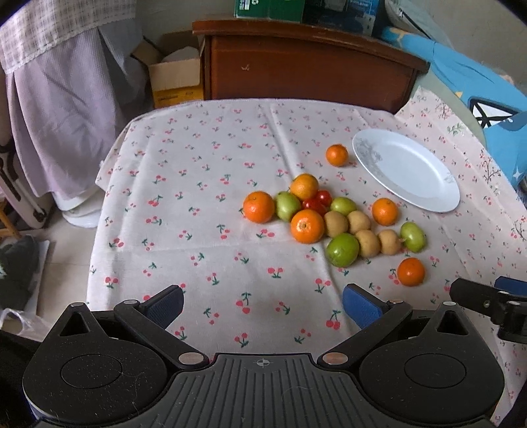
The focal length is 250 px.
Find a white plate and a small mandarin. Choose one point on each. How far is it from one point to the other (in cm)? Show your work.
White plate: at (405, 168), depth ≈ 34.1 cm
Small mandarin: at (337, 155), depth ≈ 30.9 cm
Gap in the image plane ≈ 13.0 cm
Depth gap = 34.1 − 30.9 = 3.2 cm
Total distance = √(gap in the image plane² + depth gap²) = √(13.0² + 3.2²) = 13.4 cm
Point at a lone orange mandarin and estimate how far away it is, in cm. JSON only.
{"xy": [411, 272], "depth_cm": 20.1}
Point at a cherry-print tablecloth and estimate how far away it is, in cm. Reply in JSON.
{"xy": [204, 204], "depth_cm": 25.9}
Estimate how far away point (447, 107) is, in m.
0.345
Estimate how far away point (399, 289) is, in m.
0.211
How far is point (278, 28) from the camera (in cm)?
30.8
